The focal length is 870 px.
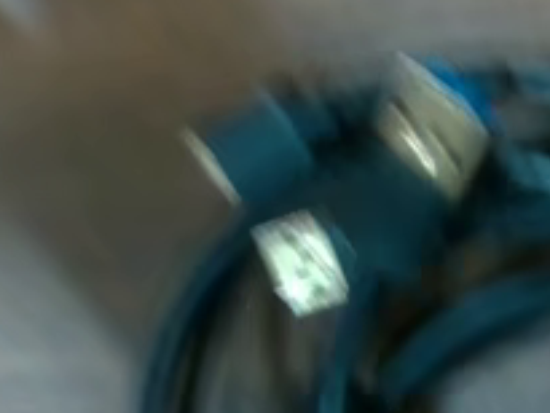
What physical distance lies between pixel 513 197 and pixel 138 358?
96mm

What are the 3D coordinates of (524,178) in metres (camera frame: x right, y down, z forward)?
(0.040, -0.005, 0.140)

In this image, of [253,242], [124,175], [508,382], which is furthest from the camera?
[124,175]

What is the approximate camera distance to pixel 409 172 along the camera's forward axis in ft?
0.485

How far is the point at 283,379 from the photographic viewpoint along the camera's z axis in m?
0.176

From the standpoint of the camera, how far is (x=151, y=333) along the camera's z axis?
0.641ft

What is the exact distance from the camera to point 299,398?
0.572 ft

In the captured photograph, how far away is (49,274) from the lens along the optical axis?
21.3cm

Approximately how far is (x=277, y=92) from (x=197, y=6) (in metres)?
0.028

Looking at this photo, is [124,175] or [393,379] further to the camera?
[124,175]

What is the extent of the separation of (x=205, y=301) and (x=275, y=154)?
0.132 ft

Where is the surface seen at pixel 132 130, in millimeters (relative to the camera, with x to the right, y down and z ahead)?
(-32, -17, 196)

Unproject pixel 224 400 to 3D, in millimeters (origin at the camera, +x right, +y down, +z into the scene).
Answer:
(-11, 41, 185)

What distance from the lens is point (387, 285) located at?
0.156 m

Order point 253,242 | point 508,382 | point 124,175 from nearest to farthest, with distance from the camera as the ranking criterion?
1. point 508,382
2. point 253,242
3. point 124,175

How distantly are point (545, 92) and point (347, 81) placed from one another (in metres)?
0.039

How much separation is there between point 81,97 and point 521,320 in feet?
0.372

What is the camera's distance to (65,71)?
207mm

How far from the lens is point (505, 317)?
0.481 ft

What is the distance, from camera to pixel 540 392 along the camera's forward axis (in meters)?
0.147

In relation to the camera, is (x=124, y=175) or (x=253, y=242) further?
(x=124, y=175)

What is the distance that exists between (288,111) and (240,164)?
0.014 metres
